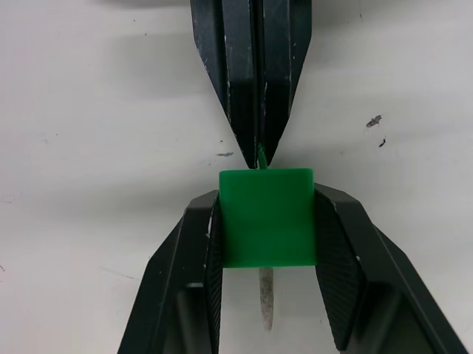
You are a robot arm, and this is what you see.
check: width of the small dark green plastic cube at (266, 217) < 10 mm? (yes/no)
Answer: No.
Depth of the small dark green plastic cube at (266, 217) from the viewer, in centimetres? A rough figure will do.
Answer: Estimated at 8 cm.
